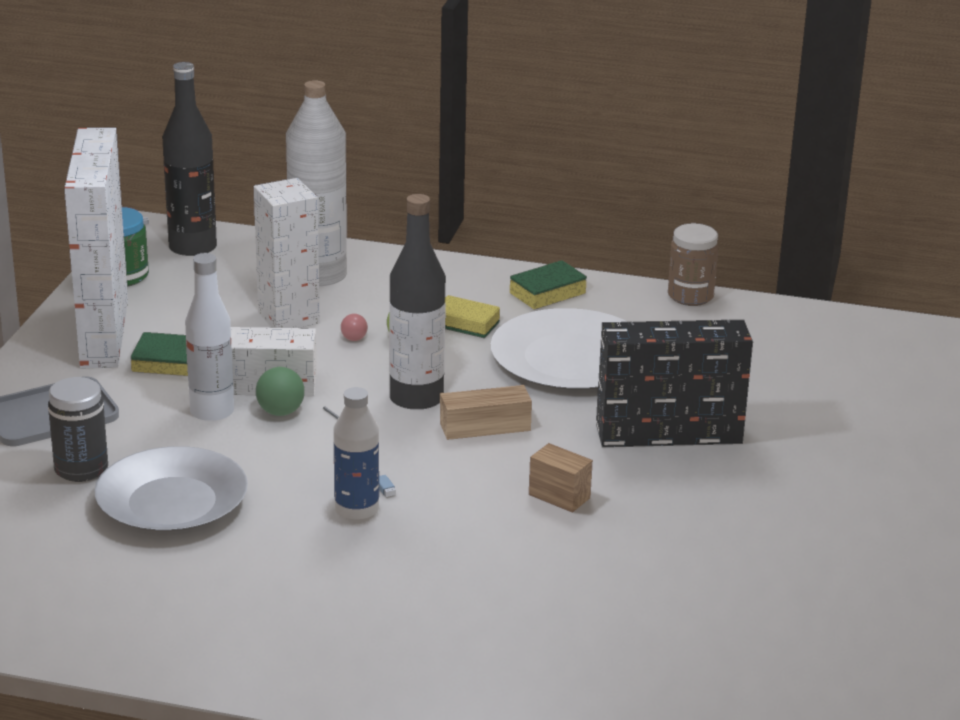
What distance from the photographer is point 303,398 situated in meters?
2.788

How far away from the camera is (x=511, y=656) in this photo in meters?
2.348

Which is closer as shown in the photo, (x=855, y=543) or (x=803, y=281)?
(x=855, y=543)

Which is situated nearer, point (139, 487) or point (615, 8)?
point (139, 487)

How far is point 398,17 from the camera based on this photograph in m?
6.684

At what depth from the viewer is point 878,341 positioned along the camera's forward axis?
301.6 centimetres

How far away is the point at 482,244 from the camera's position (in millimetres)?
5260

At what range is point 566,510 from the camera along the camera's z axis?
8.565 ft

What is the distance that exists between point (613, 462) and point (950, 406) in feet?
1.657

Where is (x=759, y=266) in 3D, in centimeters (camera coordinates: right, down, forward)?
(70.6, -23.6, 518.8)

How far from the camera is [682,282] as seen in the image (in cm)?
307.8

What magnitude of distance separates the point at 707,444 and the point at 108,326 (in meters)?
0.846

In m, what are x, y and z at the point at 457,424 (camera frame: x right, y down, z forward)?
(-0.030, 0.086, 2.743)

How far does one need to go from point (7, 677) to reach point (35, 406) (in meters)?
0.581

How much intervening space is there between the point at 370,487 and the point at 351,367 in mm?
381

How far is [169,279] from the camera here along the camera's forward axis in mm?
3135

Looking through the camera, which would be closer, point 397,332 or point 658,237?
point 397,332
